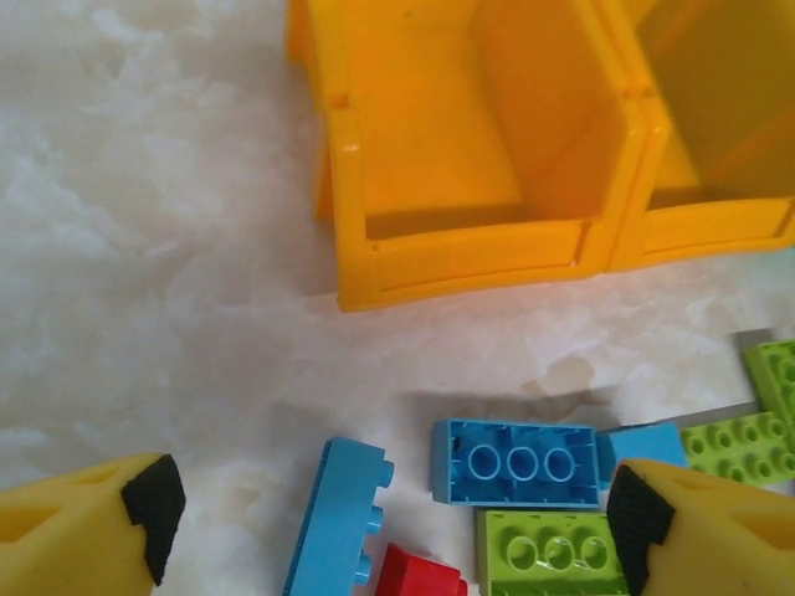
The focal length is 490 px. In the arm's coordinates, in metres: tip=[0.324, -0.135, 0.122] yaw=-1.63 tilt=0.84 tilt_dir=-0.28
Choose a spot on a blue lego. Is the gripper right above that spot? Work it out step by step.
Blue lego: pixel (329, 559)
Spot straight below the gripper: (334, 482)
Gap right in the picture ~ -0.001 m
Gap up in the picture ~ -0.024 m
Picture right, in the arm's axes = (cos(yaw), sin(yaw)) = (cos(-1.63), sin(-1.63)) = (-0.059, -0.998)
Picture up, in the arm's axes = (-sin(yaw), cos(yaw)) = (0.998, -0.059)
Move = gap right * picture right + gap up * picture up = -0.001 * (-0.059, -0.998) + (-0.024) * (0.998, -0.059) = (-0.024, 0.002) m
New position = tip + move = (0.324, -0.135) + (-0.024, 0.002) = (0.300, -0.133) m
Length of the move = sqrt((-0.024)**2 + 0.002**2) = 0.024 m
Lined up (within 0.02 m)? 0.024 >= 0.02, so no
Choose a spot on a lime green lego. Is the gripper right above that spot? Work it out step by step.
Lime green lego: pixel (534, 553)
Spot straight below the gripper: (334, 482)
Gap right in the picture ~ 0.083 m
Gap up in the picture ~ -0.025 m
Picture right, in the arm's axes = (cos(yaw), sin(yaw)) = (cos(-1.63), sin(-1.63)) = (-0.059, -0.998)
Picture up, in the arm's axes = (-sin(yaw), cos(yaw)) = (0.998, -0.059)
Move = gap right * picture right + gap up * picture up = 0.083 * (-0.059, -0.998) + (-0.025) * (0.998, -0.059) = (-0.030, -0.081) m
New position = tip + move = (0.324, -0.135) + (-0.030, -0.081) = (0.294, -0.216) m
Length of the move = sqrt((-0.030)**2 + (-0.081)**2) = 0.086 m
Lined up (within 0.02 m)? 0.086 >= 0.02, so no
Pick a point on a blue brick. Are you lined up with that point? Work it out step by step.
Blue brick: pixel (647, 441)
Spot straight below the gripper: (334, 482)
Gap right in the picture ~ 0.125 m
Gap up in the picture ~ 0.016 m
Picture right, in the arm's axes = (cos(yaw), sin(yaw)) = (cos(-1.63), sin(-1.63)) = (-0.059, -0.998)
Picture up, in the arm's axes = (-sin(yaw), cos(yaw)) = (0.998, -0.059)
Move = gap right * picture right + gap up * picture up = 0.125 * (-0.059, -0.998) + 0.016 * (0.998, -0.059) = (0.009, -0.126) m
New position = tip + move = (0.324, -0.135) + (0.009, -0.126) = (0.333, -0.261) m
Length of the move = sqrt(0.009**2 + (-0.126)**2) = 0.126 m
Lined up (within 0.02 m)? 0.126 >= 0.02, so no
